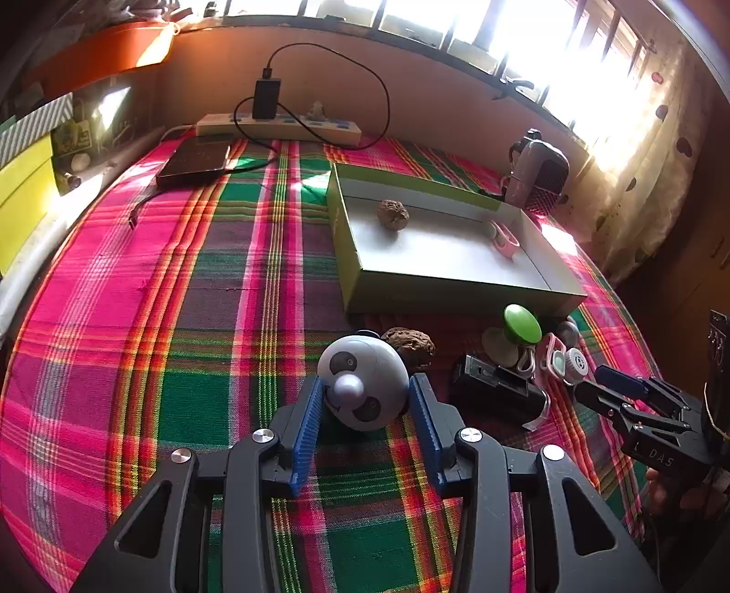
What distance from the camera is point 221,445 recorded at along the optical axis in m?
0.104

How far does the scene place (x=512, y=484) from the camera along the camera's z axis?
6.2 centimetres

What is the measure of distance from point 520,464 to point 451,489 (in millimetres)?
22

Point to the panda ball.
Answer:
[363, 382]

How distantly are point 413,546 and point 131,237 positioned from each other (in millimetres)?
275

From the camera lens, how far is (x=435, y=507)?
10.8 centimetres

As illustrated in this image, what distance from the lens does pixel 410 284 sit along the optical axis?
0.514 ft

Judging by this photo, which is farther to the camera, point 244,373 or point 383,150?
point 383,150

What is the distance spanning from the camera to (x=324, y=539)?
0.089 m

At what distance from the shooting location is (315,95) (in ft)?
1.313

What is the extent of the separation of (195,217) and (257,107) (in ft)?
0.847

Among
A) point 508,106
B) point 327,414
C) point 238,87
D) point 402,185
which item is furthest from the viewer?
point 508,106

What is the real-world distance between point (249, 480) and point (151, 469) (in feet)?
0.257

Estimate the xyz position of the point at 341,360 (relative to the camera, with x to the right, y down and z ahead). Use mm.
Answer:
(-11, 22, 123)

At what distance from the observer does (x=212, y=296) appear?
0.500ft

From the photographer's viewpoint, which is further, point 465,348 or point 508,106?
point 508,106

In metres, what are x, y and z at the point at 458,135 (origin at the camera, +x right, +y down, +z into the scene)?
(0.204, -0.378, 0.502)

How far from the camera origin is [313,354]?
5.79 inches
